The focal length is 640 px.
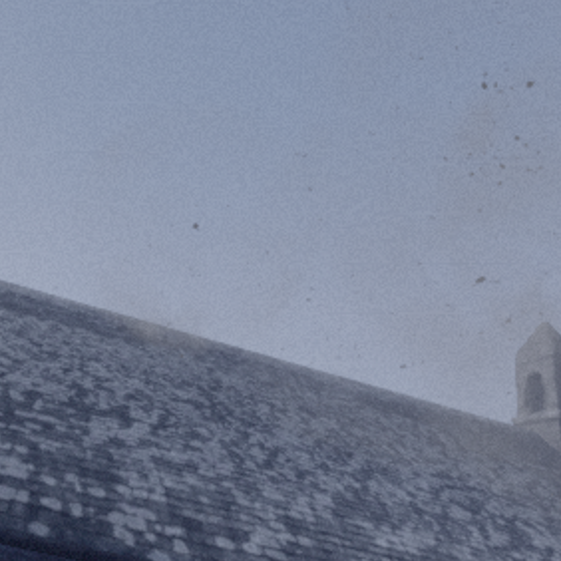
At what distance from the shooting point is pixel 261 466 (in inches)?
562

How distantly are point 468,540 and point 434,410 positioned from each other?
22.0 feet

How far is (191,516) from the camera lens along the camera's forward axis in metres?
11.7

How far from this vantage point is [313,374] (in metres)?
20.4

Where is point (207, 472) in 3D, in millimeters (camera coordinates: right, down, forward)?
(-1602, 3907, 13153)

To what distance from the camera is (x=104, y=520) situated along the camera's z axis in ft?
34.7

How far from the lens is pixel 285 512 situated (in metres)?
13.2

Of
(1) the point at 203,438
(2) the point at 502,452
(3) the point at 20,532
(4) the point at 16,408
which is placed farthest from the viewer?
(2) the point at 502,452

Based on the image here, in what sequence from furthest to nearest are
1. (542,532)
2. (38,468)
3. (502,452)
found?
(502,452) → (542,532) → (38,468)

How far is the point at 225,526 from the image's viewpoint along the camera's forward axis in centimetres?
1194

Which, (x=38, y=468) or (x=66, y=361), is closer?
(x=38, y=468)

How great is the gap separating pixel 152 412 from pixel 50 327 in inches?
159

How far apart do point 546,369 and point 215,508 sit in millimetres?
15822

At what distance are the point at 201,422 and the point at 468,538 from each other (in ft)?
20.7

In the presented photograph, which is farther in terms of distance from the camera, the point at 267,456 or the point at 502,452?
the point at 502,452

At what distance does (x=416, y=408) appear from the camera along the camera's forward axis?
21459mm

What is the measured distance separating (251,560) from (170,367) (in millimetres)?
6471

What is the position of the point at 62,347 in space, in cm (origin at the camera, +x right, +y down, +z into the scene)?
(-556, 172, 1539)

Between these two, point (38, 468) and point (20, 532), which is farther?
point (38, 468)

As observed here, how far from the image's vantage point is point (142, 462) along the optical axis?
489 inches

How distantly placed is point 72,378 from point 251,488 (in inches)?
182

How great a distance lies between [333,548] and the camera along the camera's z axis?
12883mm

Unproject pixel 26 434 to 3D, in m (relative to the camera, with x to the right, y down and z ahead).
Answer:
(-4.87, 2.96, 11.56)
